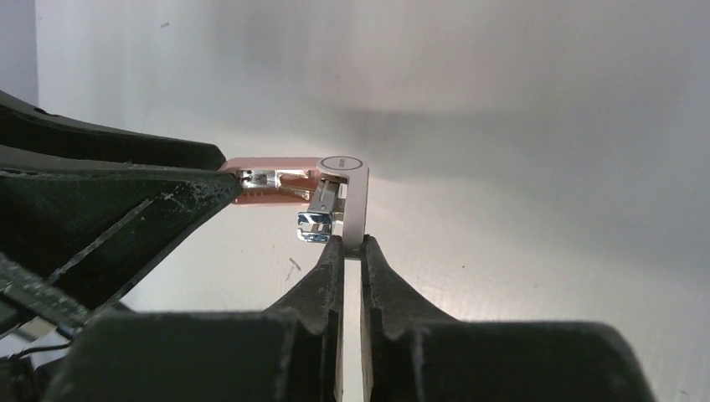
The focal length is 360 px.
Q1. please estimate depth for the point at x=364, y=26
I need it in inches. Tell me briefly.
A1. Estimated at 8.3 inches.

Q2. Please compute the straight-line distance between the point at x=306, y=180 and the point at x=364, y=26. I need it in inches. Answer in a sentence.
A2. It comes to 4.0 inches.

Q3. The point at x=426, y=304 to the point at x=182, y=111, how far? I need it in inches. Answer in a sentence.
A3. It's about 12.3 inches.

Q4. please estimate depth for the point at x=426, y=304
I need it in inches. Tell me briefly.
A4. About 3.2 inches.

